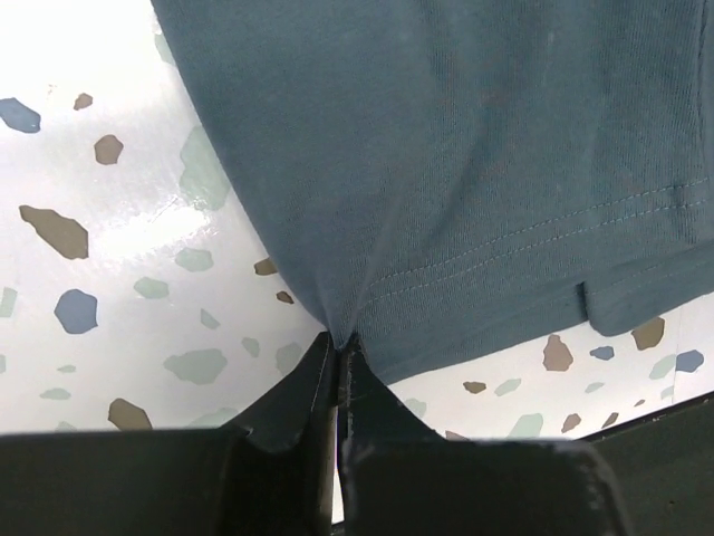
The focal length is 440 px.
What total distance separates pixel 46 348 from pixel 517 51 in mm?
167

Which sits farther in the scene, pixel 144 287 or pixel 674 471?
pixel 674 471

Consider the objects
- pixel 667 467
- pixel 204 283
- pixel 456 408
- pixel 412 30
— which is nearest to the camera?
pixel 412 30

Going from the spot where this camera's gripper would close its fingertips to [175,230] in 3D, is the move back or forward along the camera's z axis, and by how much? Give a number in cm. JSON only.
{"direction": "back", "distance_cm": 2.2}

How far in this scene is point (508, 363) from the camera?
0.563ft

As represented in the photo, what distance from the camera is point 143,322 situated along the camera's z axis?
0.137 meters

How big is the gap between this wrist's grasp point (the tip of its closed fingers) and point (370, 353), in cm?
1.1

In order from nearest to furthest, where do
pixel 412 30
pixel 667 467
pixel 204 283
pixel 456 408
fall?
pixel 412 30
pixel 204 283
pixel 456 408
pixel 667 467

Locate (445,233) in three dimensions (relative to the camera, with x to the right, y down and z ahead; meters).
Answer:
(0.026, -0.012, 0.140)

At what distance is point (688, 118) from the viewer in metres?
0.135

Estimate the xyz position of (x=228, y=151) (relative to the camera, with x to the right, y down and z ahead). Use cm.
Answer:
(-3.7, -3.3, 11.9)

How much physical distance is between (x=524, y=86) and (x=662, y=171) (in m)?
0.057

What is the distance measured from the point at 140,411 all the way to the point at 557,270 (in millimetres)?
153

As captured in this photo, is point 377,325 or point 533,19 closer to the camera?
point 533,19

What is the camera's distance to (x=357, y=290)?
141 millimetres

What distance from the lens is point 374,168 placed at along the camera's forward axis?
127 mm

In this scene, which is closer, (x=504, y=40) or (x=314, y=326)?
(x=504, y=40)

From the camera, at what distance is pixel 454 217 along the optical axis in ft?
0.454

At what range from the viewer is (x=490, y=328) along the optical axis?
0.157 metres

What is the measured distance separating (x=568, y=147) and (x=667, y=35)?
0.040 metres

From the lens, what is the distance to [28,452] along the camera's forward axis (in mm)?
32

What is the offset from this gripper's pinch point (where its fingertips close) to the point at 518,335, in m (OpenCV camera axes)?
(0.066, 0.000, 0.015)

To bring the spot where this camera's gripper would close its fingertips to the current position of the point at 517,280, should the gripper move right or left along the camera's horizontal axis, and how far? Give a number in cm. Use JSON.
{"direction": "right", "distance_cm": 6.0}

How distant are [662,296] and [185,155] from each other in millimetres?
173

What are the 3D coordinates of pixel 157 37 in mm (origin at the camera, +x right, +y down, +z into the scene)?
(-51, -57, 106)

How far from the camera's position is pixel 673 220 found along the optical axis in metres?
0.145

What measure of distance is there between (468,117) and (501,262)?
0.048 metres
